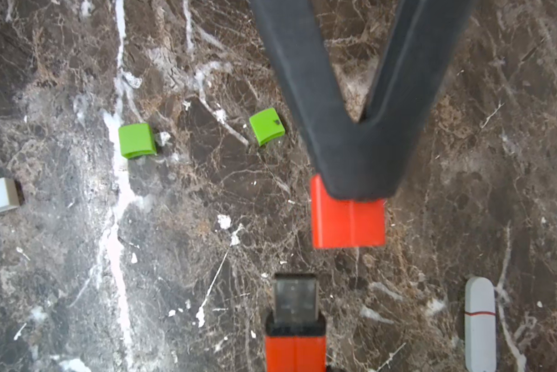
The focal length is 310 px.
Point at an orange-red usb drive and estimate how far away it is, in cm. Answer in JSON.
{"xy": [295, 367], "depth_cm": 8.6}
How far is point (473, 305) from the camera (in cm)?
20.0
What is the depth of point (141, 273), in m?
0.19
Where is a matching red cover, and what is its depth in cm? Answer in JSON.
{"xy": [349, 222], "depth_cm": 7.0}
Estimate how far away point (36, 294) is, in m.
0.18
